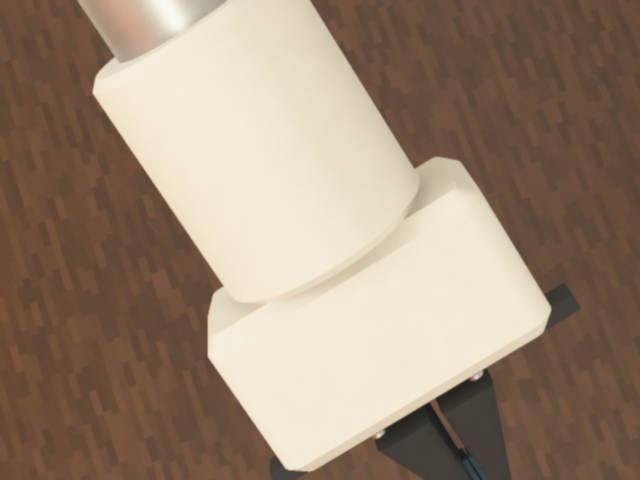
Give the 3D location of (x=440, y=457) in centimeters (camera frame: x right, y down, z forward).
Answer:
(3.7, 6.6, 45.1)

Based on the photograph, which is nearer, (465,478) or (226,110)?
(226,110)

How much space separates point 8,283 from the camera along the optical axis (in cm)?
156.9

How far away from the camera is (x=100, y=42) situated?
5.349 ft

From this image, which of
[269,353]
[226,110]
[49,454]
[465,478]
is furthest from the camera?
[49,454]

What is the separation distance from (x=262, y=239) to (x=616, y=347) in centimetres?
119.0

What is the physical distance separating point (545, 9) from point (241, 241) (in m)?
1.278

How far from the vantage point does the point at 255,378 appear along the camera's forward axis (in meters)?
0.430

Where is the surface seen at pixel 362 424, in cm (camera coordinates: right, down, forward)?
(1.2, 5.4, 43.6)

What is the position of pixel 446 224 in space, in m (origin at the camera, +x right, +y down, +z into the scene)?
(0.036, -0.004, 0.421)

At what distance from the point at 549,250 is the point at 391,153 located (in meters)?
1.172

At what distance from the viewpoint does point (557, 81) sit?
5.309ft

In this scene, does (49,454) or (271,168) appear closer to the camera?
(271,168)

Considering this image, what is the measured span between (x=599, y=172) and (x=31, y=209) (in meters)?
0.610

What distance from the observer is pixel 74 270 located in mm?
1572

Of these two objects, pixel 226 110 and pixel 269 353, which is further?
pixel 269 353

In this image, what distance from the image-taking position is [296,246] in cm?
41.1

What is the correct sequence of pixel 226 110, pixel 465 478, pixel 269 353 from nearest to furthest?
pixel 226 110 → pixel 269 353 → pixel 465 478

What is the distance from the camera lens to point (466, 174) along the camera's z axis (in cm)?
44.3

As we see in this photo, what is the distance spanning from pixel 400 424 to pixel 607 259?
1.155m

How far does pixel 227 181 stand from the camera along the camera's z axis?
406mm

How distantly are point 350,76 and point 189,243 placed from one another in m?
1.166

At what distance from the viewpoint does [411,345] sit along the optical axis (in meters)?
0.430
